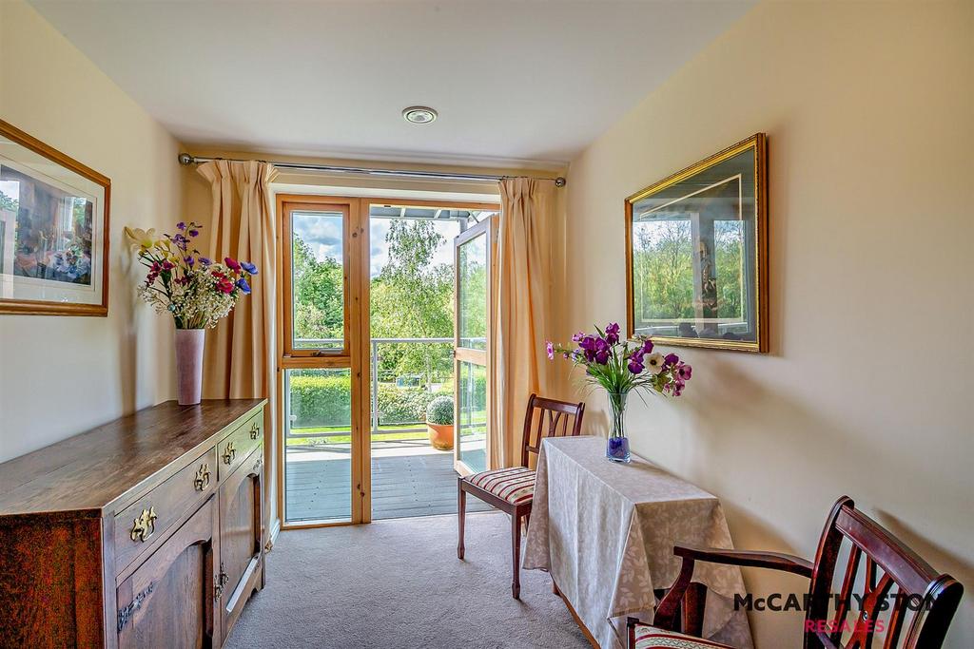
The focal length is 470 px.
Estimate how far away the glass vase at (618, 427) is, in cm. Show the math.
Edges: (618, 392), (618, 462)
Physical size ≈ 30.2 cm
Size in the image = 462 - 392 = 70 px
Depth = focal length * physical size / size in the image = 470 * 30.2 / 70 = 202.8 cm
